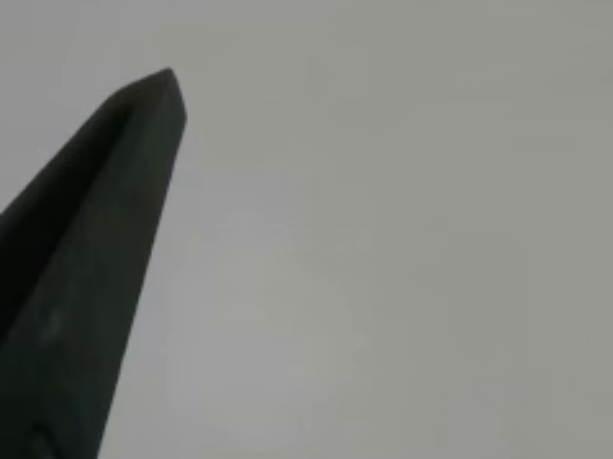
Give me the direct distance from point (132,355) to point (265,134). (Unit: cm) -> About 10.4 centimetres.
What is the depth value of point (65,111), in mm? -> Somewhere near 363 millimetres.
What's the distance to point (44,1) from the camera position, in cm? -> It's roughly 42.4 centimetres from the lens.
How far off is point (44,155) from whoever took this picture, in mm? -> 345 millimetres, roughly.
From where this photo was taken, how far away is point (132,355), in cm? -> Roughly 27.6 centimetres.
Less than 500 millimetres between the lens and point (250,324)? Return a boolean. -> True
